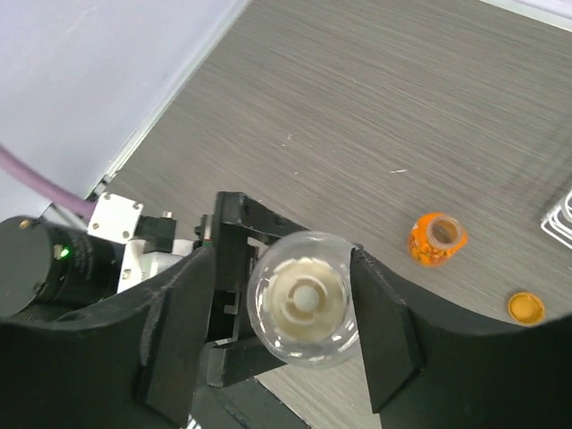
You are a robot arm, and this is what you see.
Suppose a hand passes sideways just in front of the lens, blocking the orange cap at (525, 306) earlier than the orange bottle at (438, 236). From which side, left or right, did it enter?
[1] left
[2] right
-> 2
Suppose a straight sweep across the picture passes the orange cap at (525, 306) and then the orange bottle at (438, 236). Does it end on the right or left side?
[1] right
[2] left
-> 2
